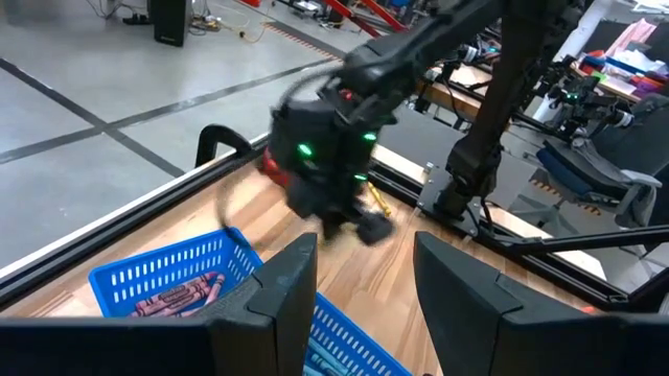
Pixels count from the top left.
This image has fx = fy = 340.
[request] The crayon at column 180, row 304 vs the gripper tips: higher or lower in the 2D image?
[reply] lower
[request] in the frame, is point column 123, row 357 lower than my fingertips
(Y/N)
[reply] Y
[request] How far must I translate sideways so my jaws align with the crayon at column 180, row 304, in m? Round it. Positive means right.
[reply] -0.18
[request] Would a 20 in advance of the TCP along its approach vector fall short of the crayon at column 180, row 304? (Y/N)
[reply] N
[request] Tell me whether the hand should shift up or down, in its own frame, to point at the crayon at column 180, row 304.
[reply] down
